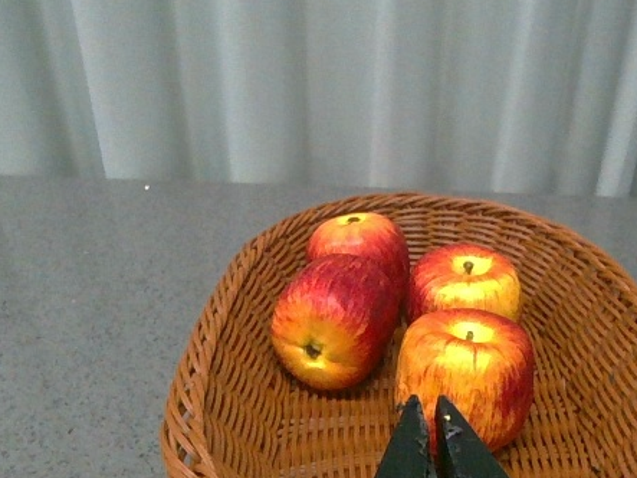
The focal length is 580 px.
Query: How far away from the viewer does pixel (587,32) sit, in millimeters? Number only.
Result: 590
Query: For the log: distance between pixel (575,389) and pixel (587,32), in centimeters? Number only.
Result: 43.4
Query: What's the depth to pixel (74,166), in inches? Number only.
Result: 29.2
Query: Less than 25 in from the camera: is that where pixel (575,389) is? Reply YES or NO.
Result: YES.
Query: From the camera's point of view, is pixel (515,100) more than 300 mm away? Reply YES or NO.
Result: YES.
